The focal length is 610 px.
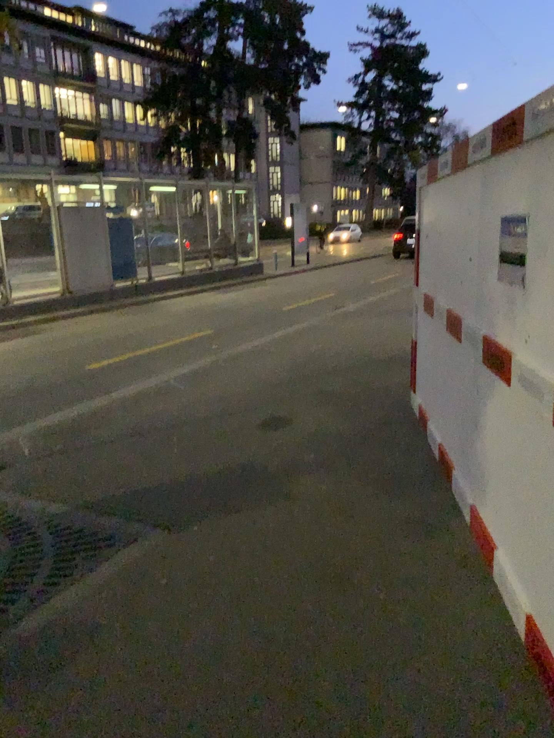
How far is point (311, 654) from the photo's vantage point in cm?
246

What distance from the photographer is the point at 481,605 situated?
272 cm

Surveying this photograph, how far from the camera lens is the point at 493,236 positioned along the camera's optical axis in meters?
2.76

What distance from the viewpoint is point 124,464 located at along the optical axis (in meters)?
4.53

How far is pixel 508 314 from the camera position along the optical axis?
2641mm

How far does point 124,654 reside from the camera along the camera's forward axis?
2512 millimetres

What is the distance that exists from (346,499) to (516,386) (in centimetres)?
159

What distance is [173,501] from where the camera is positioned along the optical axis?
3.91 m

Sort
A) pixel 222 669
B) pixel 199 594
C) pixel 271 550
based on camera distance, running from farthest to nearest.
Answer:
pixel 271 550 > pixel 199 594 > pixel 222 669

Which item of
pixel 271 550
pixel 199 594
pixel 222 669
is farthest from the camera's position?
pixel 271 550

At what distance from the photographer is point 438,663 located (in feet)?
7.81

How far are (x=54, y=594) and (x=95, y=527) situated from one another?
67cm

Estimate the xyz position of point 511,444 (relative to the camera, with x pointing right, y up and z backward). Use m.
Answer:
(1.01, -0.36, -2.65)

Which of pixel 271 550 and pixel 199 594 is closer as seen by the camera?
pixel 199 594

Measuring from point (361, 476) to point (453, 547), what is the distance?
1060 mm

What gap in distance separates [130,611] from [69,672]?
0.42 meters

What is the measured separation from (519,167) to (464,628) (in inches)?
75.0

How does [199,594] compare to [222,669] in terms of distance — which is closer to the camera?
[222,669]

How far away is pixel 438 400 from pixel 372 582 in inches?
66.7

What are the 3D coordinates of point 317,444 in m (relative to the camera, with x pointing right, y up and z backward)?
(0.33, -0.65, -4.81)

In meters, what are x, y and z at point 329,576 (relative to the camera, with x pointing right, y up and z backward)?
(0.26, -1.06, -3.00)

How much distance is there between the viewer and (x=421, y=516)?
11.7 feet
